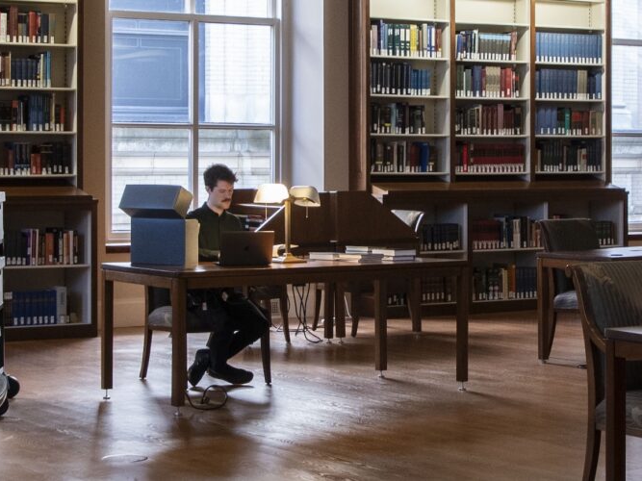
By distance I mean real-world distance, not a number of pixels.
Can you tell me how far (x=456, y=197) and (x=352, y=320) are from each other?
151 centimetres

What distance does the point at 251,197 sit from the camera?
906cm

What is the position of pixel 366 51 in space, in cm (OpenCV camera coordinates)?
(32, -134, 935)

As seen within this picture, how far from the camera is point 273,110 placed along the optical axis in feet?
32.2

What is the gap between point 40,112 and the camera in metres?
8.50

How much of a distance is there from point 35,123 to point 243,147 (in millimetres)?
1773

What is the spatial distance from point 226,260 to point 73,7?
3317 mm

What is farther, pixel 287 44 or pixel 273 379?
pixel 287 44

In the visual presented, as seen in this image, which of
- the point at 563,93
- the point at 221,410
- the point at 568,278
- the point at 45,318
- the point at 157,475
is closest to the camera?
the point at 157,475

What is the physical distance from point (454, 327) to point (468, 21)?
2.45 meters

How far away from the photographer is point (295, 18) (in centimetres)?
968

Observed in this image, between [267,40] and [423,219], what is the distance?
176 cm

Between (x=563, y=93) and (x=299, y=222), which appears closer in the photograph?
(x=299, y=222)

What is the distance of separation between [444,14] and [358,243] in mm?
2462

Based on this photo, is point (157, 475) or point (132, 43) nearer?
point (157, 475)

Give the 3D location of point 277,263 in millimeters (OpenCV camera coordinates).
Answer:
(-201, 106, 6178)

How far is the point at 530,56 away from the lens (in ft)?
32.7

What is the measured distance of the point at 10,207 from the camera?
8.07 meters

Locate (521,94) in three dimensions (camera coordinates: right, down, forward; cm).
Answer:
(155, -113, 1012)

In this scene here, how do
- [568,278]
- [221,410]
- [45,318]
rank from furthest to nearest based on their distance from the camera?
[45,318] → [568,278] → [221,410]

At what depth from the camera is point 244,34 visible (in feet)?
31.8

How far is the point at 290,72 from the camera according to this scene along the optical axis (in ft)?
32.1

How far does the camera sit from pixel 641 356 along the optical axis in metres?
3.47
